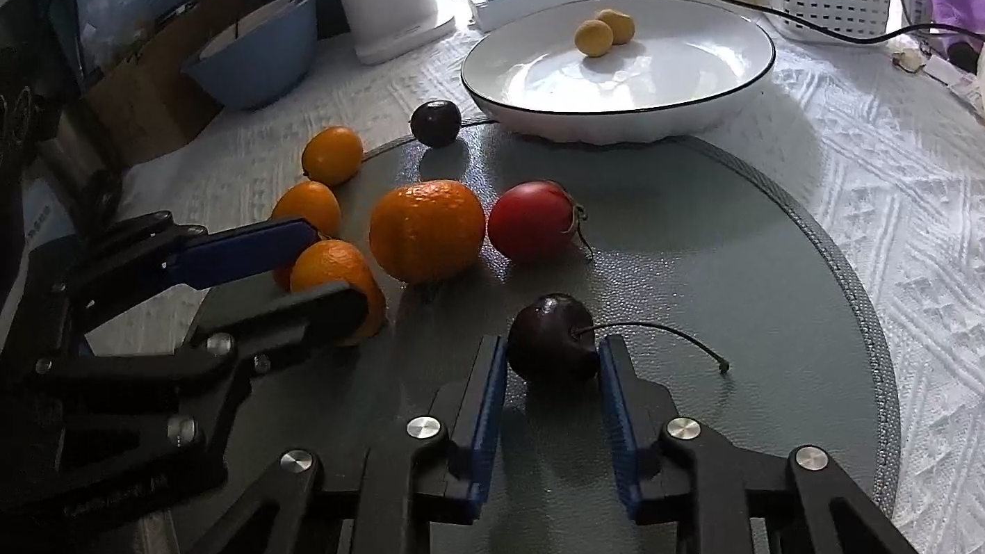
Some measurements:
Q1. In physical terms, which is narrower: the red fruit at (532,220) or the blue bowl at (254,49)? Answer in JSON.
A1. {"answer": "red fruit"}

Q2. Which direction, right or left, would a robot push the red fruit at (532,220) to get it to the blue bowl at (254,49)? Answer in JSON.
A2. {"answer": "left"}

Q3. Relative to the white plate at (696,73), is the blue bowl at (254,49) on the left or the right in the image? Answer in JSON.
A3. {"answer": "left"}

Q4. Taking the blue bowl at (254,49) as the fixed target, in which direction, right or left, must the dark cherry travel within the frame? Answer in JSON.
A4. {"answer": "left"}

Q5. versus the blue bowl at (254,49), is the red fruit at (532,220) farther or closer in camera depth? Answer in JSON.
A5. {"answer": "closer"}

Q6. The dark cherry remains still. In the picture, must the white plate at (696,73) travel down or up to get to it? Answer in JSON.
A6. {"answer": "down"}

